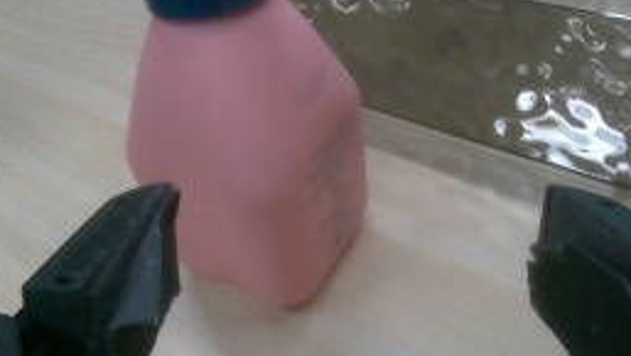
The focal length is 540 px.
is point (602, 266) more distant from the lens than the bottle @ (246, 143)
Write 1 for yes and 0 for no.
0
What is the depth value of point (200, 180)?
About 6.4 inches
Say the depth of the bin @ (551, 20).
About 7.8 inches
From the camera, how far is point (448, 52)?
About 9.2 inches
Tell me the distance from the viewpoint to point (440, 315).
About 7.7 inches
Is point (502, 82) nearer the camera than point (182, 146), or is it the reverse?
Point (182, 146)
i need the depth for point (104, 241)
About 3.0 inches
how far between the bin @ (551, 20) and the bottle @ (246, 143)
About 5.0 inches
